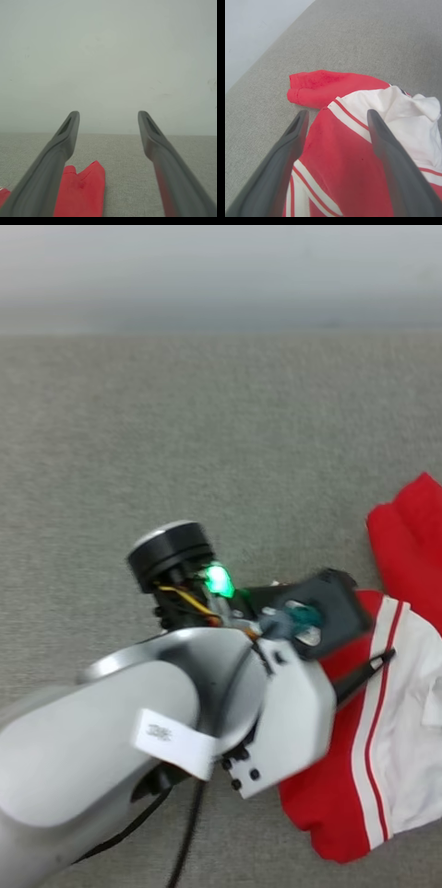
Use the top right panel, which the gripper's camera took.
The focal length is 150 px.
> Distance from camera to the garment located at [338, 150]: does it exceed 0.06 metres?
yes
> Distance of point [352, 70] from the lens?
approx. 0.268 metres
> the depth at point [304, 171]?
approx. 0.143 metres
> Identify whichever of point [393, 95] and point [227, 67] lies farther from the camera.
point [227, 67]
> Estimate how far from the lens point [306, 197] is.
approx. 0.139 metres
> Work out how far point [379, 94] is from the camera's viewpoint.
approx. 0.150 metres
